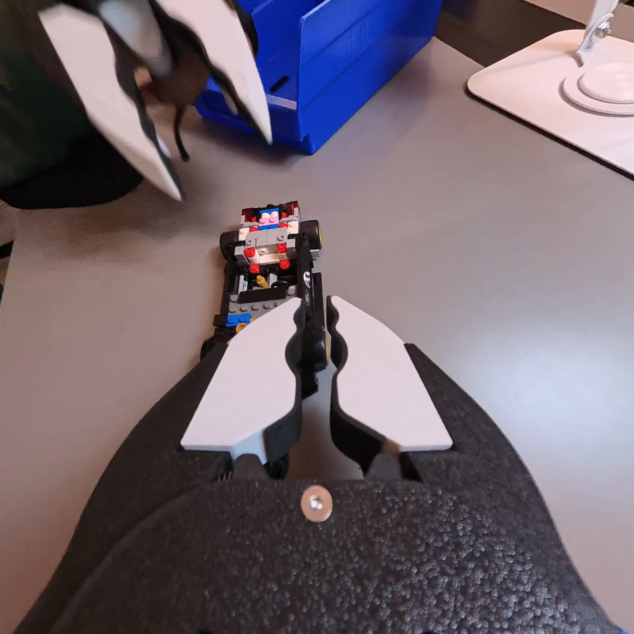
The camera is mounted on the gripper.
Is the blue bin at (343, 68) more remote from the camera than the spot at (168, 550)? (yes/no)
yes

Checking: how far is the blue bin at (343, 68) from the spot at (162, 112)? Tell me briefly.
About 10.6 in.

Please tell me whether the spot at (162, 112) or the spot at (84, 275) is farther from the camera. Tell me briefly.
The spot at (162, 112), I'd say.

